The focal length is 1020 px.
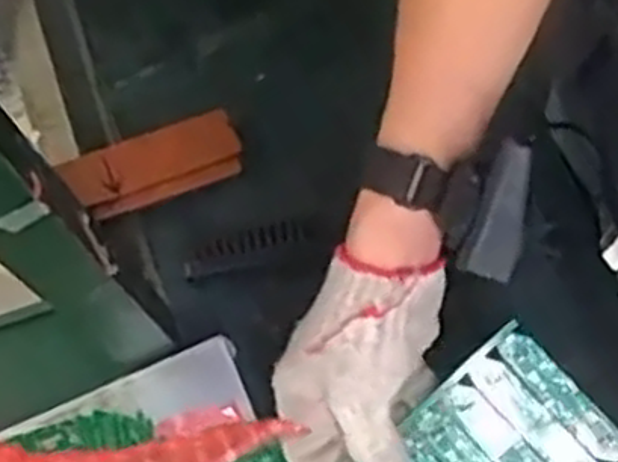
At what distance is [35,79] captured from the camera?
0.80m

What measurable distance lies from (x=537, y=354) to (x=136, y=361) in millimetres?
283

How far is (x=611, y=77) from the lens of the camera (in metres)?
0.59

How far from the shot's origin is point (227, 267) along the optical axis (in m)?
0.73

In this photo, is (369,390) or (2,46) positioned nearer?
(369,390)

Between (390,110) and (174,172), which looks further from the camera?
(174,172)

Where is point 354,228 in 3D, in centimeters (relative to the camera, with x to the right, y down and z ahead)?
(2.3, -0.1, 51.3)

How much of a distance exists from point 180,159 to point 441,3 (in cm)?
30.9

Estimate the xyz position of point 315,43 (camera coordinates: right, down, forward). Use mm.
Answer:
(6, -146, 802)

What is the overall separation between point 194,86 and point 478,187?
355 millimetres

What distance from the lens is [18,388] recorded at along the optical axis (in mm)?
706

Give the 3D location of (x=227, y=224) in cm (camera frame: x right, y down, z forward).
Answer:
(-5.8, -0.5, 74.1)

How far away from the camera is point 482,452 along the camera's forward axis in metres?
0.54

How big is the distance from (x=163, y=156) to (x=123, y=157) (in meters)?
0.03

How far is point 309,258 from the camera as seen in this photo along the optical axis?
734 mm

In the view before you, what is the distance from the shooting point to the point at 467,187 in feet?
1.63

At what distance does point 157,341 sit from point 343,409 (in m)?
0.22

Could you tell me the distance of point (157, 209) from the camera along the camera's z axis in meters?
0.75

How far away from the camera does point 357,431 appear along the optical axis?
513 mm

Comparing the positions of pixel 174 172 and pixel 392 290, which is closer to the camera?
pixel 392 290

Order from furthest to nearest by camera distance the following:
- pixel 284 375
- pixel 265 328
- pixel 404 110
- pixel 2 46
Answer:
pixel 2 46 → pixel 265 328 → pixel 284 375 → pixel 404 110

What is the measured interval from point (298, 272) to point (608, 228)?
22.2 cm

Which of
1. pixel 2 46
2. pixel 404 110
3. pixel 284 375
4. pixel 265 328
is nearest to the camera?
pixel 404 110
